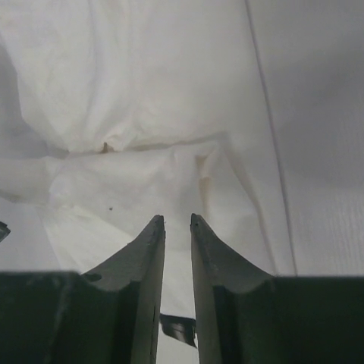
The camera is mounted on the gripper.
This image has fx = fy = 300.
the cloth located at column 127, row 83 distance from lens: 211 millimeters
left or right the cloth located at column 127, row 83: left
